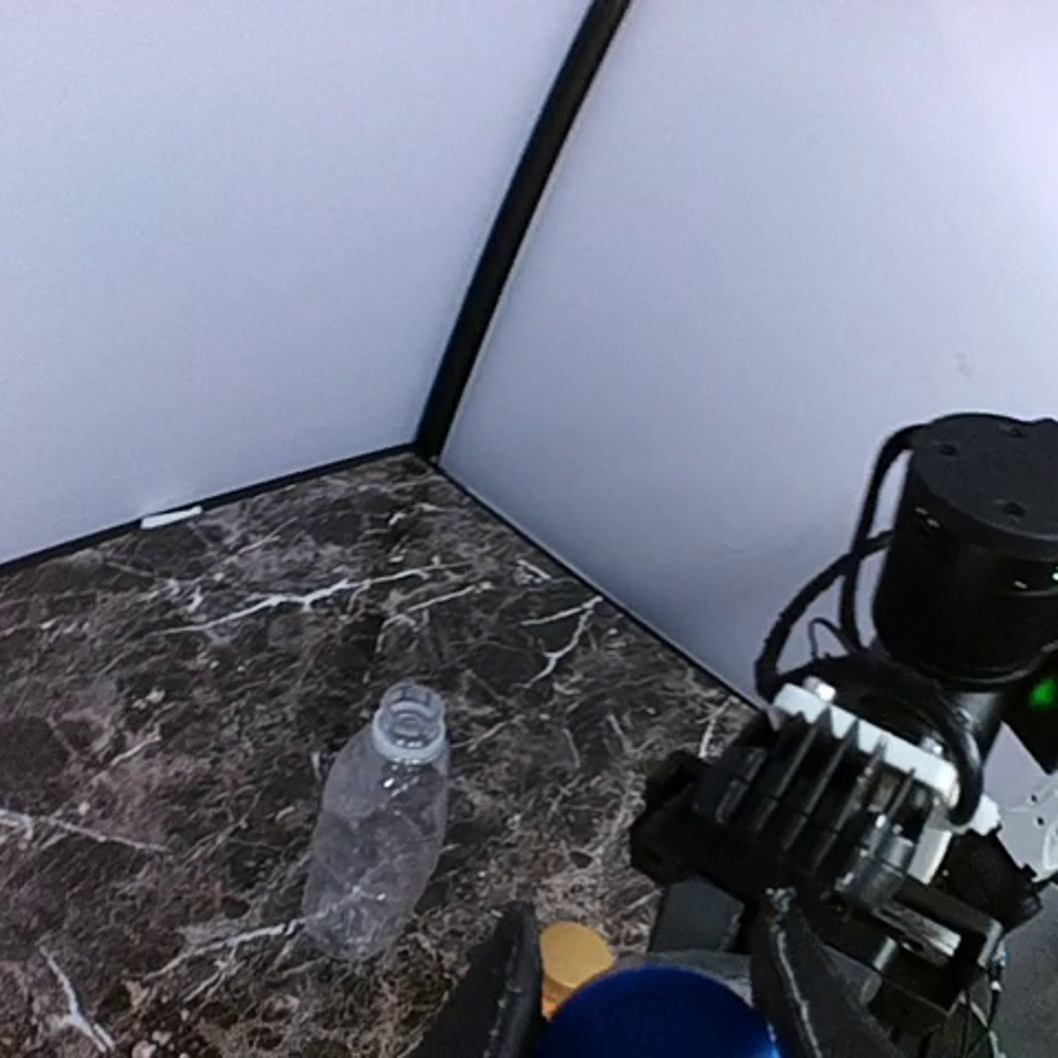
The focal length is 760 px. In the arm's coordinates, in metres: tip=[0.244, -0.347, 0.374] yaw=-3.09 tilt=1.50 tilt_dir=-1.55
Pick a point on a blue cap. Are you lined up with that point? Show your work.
Blue cap: pixel (649, 1012)
Going straight down, the gripper lands: below the picture
Offset right in the picture: about -0.005 m
Offset up in the picture: about -0.018 m (as if seen from straight overhead; perspective puts the point's pixel above the landing spot)
Picture right, in the arm's axes = (cos(yaw), sin(yaw)) = (cos(-3.09), sin(-3.09)) = (-0.999, -0.052)
Picture up, in the arm's axes = (-sin(yaw), cos(yaw)) = (0.052, -0.999)
Move = offset right * picture right + offset up * picture up = -0.005 * (-0.999, -0.052) + (-0.018) * (0.052, -0.999) = (0.004, 0.018) m
Goal = tip + move = (0.244, -0.347) + (0.004, 0.018) = (0.248, -0.329) m
Distance to move = sqrt(0.004^2 + 0.018^2) = 0.018 m
Lined up (within 0.02 m)? 0.018 < 0.02, so yes
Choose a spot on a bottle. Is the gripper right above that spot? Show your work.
Bottle: pixel (380, 827)
Going straight down, the gripper lands: below the picture
Offset right in the picture: about -0.037 m
Offset up in the picture: about 0.151 m
Picture right, in the arm's axes = (cos(yaw), sin(yaw)) = (cos(-3.09), sin(-3.09)) = (-0.999, -0.052)
Picture up, in the arm's axes = (-sin(yaw), cos(yaw)) = (0.052, -0.999)
Move = offset right * picture right + offset up * picture up = -0.037 * (-0.999, -0.052) + 0.151 * (0.052, -0.999) = (0.045, -0.149) m
Goal = tip + move = (0.244, -0.347) + (0.045, -0.149) = (0.289, -0.496) m
Distance to move = sqrt(0.045^2 + (-0.149)^2) = 0.156 m
Lined up (within 0.02 m)? 0.156 >= 0.02, so no
